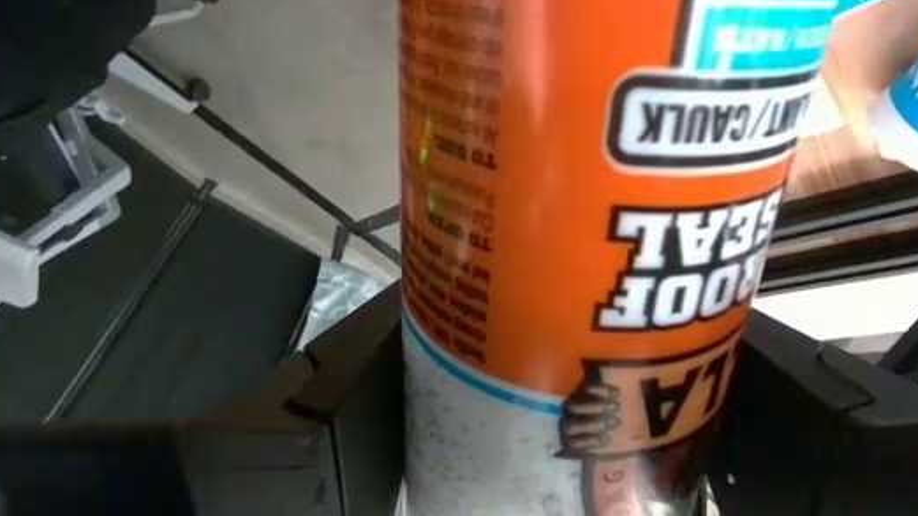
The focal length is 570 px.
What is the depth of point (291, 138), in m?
1.735
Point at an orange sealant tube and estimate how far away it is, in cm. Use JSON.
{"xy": [617, 6], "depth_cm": 4.8}
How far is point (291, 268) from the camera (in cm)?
207.7
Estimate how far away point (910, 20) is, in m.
0.256
